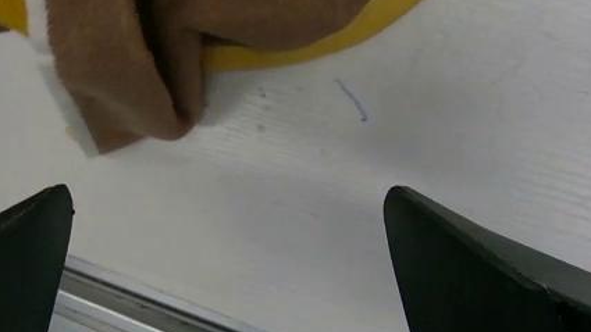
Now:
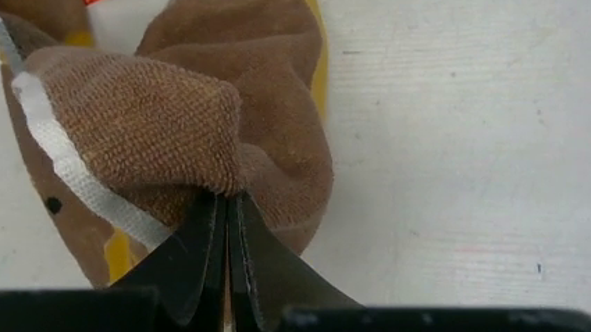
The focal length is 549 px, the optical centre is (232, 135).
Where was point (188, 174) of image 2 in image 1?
moved
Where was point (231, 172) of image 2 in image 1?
moved
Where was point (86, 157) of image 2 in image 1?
moved
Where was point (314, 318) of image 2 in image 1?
on the gripper
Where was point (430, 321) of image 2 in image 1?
on the gripper
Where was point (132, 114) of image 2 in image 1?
moved
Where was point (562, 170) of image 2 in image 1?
out of view
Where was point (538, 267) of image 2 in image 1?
out of view
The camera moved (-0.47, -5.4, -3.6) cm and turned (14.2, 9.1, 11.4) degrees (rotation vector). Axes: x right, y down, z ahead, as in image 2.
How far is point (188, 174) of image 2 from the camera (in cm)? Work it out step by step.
Same point in image 1: it moved, so can't triangulate
Depth ≈ 12.5 cm
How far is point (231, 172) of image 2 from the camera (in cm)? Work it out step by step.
Same point in image 1: it moved, so can't triangulate
Depth ≈ 13.0 cm
